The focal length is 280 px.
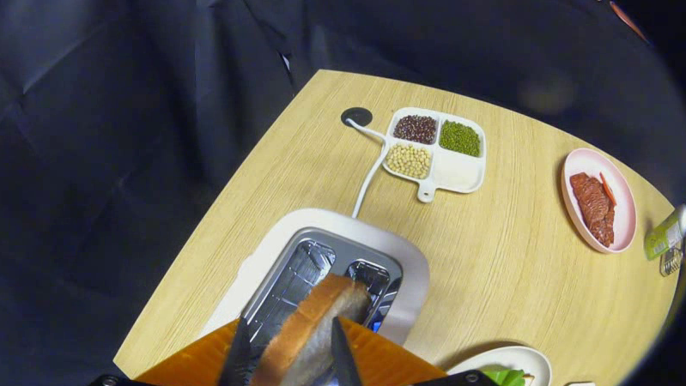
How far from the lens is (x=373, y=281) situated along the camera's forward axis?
17.5 cm

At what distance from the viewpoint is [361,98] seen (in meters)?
0.538

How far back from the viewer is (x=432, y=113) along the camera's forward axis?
46.5cm

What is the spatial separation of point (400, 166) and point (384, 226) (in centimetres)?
10.7

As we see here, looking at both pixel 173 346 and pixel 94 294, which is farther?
pixel 94 294

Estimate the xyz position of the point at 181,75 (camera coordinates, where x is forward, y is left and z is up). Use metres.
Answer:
(0.646, 0.441, 0.403)

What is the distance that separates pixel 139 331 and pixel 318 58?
971mm

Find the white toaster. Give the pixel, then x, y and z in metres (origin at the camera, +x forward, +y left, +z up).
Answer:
(412, 258), at (0.179, -0.047, -0.049)

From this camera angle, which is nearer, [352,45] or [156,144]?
[156,144]

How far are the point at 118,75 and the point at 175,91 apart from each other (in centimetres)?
20.9

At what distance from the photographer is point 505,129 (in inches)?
17.64

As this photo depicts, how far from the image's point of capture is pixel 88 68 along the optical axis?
0.359m

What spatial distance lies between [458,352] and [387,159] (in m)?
0.327

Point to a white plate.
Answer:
(519,360)

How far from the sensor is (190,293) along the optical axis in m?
0.360

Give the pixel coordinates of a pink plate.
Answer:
[584,163]

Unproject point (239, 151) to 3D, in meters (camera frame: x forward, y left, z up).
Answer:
(0.901, 0.344, 0.166)

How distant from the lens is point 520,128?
446mm

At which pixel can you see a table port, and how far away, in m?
(356, 117), 0.506 m

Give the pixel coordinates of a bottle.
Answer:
(670,230)

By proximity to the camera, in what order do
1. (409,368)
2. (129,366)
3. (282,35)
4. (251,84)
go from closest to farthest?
(409,368) < (129,366) < (282,35) < (251,84)

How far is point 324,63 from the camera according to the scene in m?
0.854
